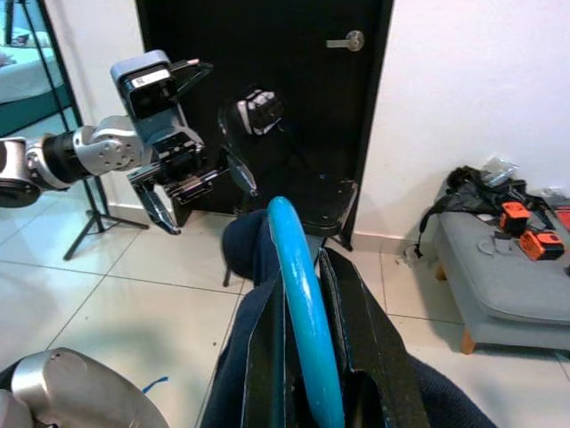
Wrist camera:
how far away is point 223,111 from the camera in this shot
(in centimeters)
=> Roughly 102.1 cm from the viewpoint.
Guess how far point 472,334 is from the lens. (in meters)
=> Looks like 1.038 m.
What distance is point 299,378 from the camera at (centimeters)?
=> Maybe 6.6 cm.
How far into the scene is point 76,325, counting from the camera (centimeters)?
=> 120.1 cm from the camera.
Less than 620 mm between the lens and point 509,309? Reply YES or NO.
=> NO
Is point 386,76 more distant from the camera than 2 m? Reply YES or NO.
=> NO
